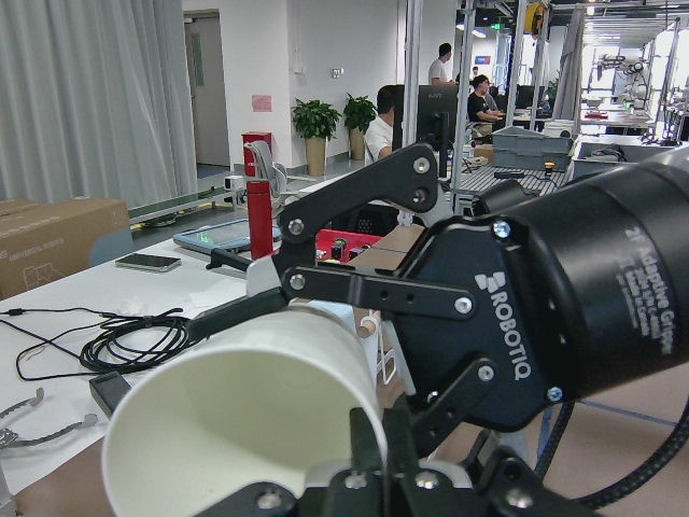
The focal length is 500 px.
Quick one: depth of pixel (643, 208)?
6.2 inches
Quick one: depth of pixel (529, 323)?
6.9 inches
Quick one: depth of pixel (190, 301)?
44.7 inches
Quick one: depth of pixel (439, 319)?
6.9 inches
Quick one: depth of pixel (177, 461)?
7.1 inches
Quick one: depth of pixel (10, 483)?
24.6 inches
